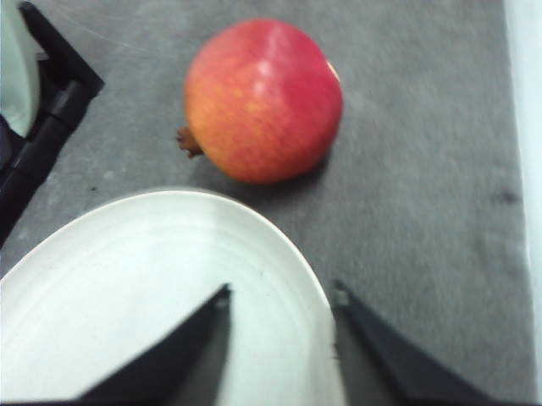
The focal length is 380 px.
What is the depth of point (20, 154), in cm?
28.3
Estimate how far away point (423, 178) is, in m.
0.199
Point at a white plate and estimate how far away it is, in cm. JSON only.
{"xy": [104, 288], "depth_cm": 22.4}
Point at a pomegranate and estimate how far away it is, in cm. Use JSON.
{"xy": [264, 96], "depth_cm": 17.1}
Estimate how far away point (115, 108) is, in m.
0.318
